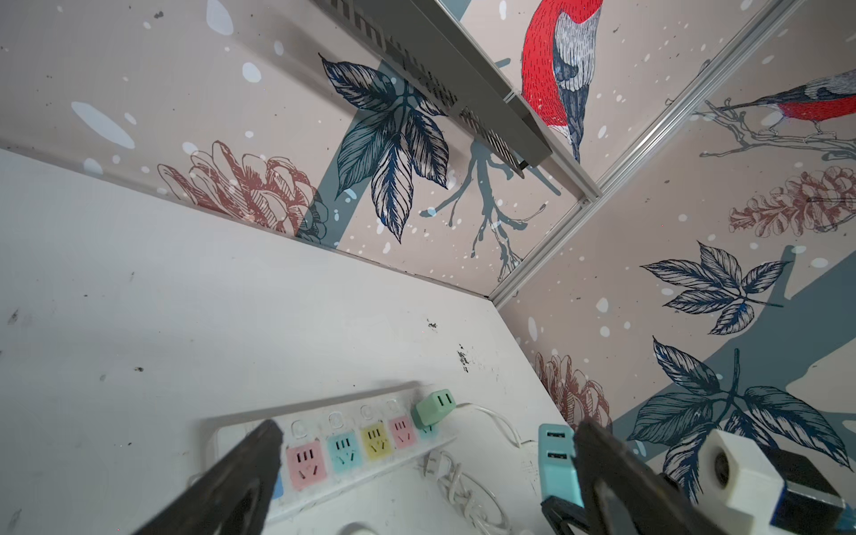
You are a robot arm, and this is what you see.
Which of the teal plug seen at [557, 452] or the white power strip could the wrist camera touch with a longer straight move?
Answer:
the white power strip
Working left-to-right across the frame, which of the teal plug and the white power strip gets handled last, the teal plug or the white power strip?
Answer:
the teal plug
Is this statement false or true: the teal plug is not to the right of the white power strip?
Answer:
false
